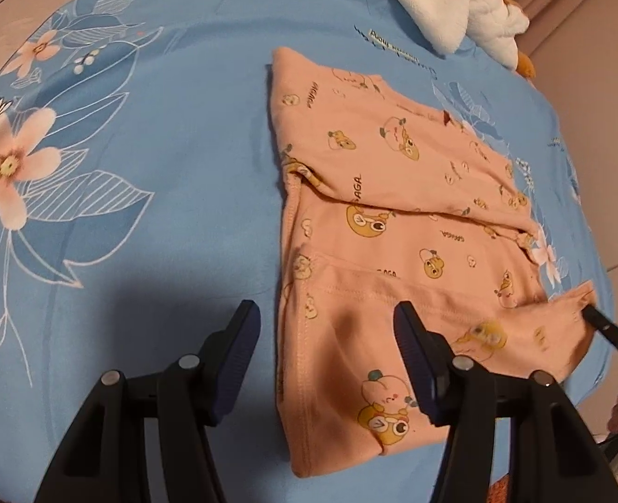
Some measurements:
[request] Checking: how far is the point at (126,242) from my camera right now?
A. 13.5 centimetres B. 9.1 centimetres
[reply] A.
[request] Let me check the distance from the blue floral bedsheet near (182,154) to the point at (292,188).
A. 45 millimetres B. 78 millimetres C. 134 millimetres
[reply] B.
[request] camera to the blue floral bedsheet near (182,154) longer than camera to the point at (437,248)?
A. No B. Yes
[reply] A.
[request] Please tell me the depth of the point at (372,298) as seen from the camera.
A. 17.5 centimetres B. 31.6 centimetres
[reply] A.
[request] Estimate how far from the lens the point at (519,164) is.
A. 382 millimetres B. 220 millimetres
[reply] A.
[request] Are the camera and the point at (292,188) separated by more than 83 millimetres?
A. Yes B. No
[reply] A.
